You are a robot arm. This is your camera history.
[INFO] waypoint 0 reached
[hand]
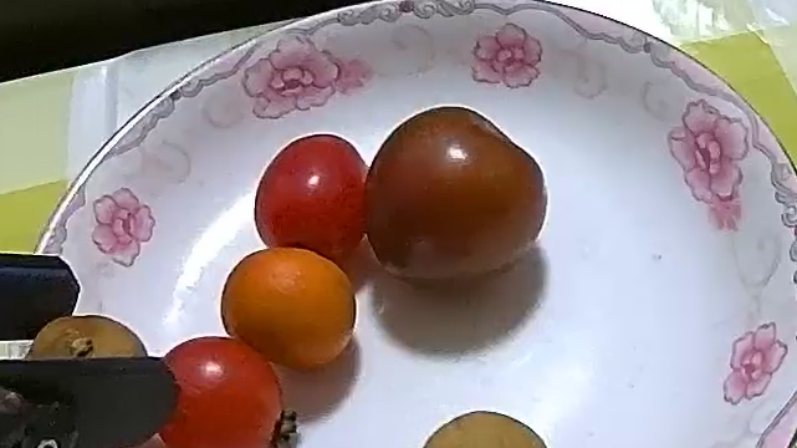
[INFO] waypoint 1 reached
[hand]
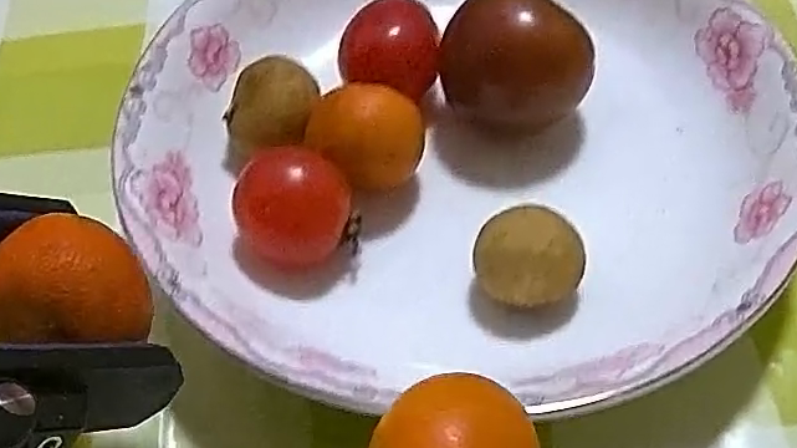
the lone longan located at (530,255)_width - 26 mm
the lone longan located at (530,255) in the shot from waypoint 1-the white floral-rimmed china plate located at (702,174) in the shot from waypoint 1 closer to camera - the lone longan
